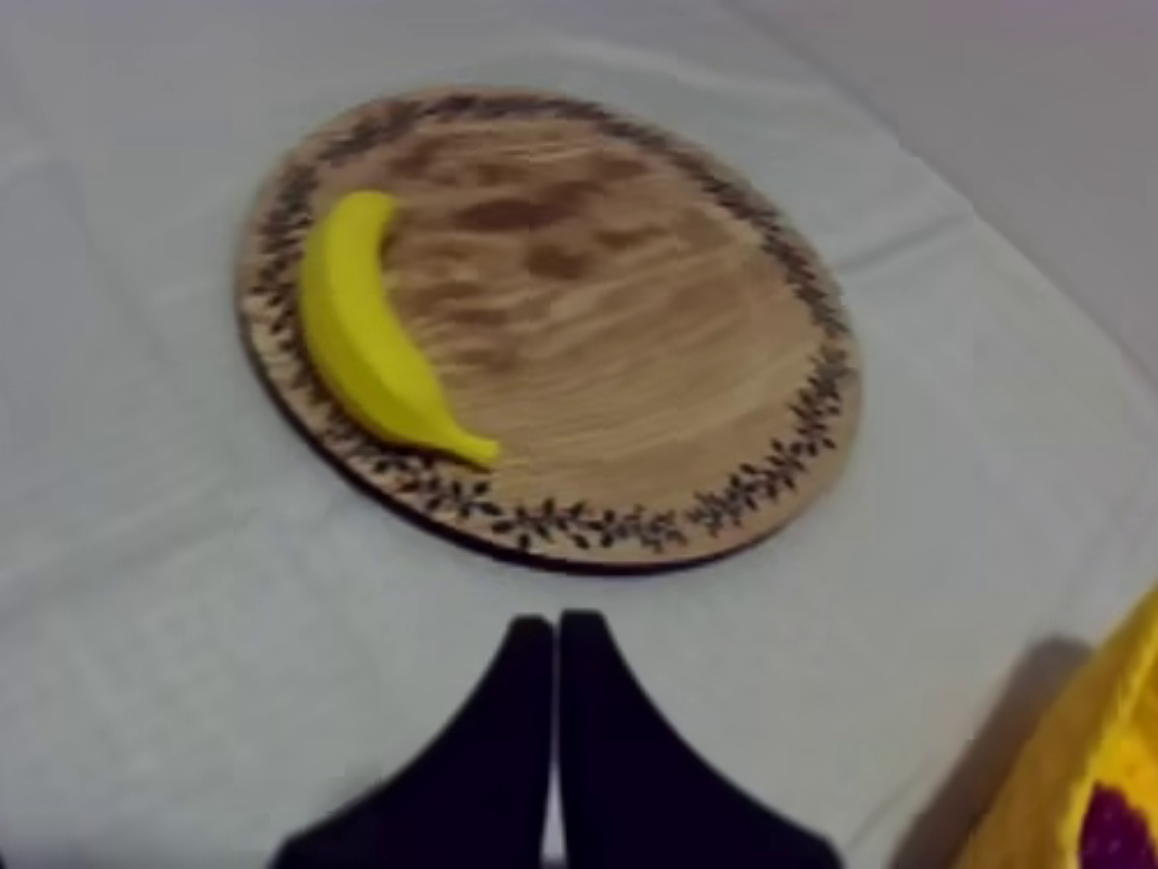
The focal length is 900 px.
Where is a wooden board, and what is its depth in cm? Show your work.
Location: (618, 296)
Edges: (252, 218), (849, 442)
Size in the image = √((849 - 252)² + (442 - 218)²) = 638 px
Physical size ≈ 29.4 cm
Distance = focal length · physical size / size in the image = 900 · 29.4 / 638 = 41.5 cm
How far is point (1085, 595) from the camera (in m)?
0.423
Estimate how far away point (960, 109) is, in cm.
59.7
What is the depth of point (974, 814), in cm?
33.1
